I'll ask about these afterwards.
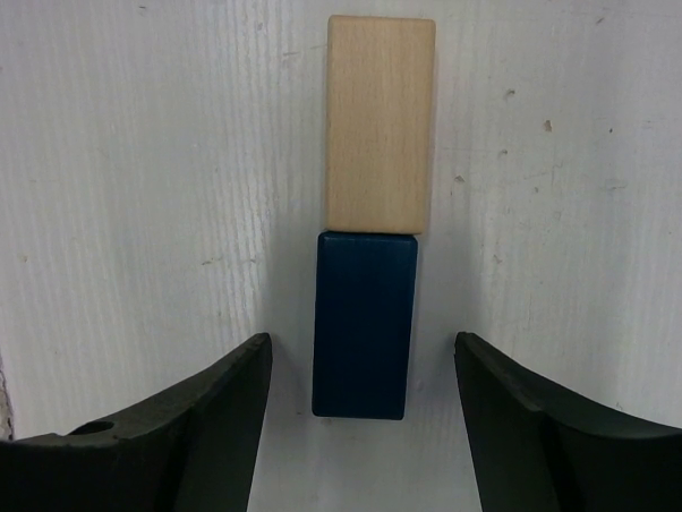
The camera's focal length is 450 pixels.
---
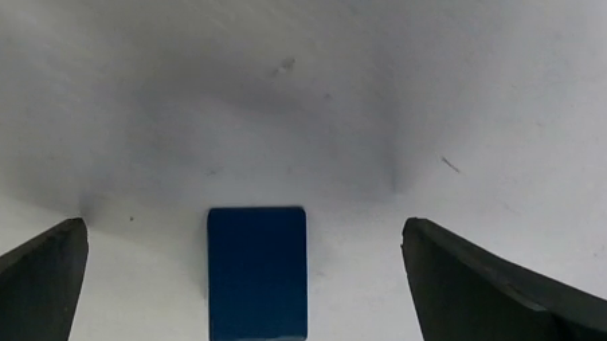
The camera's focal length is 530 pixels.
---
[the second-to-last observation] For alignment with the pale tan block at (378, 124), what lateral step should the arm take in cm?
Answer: right: 0.4
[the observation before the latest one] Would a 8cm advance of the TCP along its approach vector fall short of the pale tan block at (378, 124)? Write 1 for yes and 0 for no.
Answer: 0
